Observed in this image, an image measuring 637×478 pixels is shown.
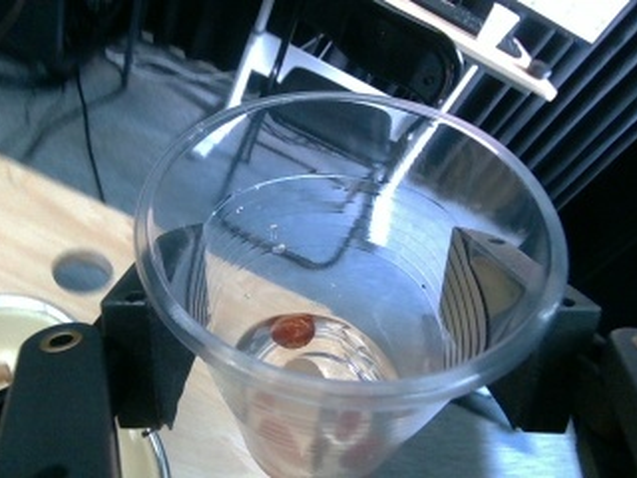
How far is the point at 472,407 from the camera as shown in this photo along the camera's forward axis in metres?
1.308

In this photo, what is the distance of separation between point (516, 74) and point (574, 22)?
1.372 ft

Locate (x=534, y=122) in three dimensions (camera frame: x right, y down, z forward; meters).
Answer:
(0.892, -0.485, 1.871)

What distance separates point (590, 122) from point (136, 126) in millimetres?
1790

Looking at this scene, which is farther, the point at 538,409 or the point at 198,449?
the point at 198,449

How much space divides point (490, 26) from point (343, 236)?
1.384 meters

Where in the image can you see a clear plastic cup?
[349,289]

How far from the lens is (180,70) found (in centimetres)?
196.4

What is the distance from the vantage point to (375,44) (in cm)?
106.4

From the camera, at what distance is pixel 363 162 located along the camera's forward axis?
12.0 cm

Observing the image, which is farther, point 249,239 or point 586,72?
point 586,72

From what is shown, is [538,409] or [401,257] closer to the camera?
[538,409]

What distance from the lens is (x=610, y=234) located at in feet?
3.774

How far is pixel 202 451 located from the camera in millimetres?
311

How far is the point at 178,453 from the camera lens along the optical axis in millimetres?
302

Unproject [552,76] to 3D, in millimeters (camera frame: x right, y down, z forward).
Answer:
(900, -629, 1746)

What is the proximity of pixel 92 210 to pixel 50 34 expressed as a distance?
1273 mm

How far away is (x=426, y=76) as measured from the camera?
3.494 ft
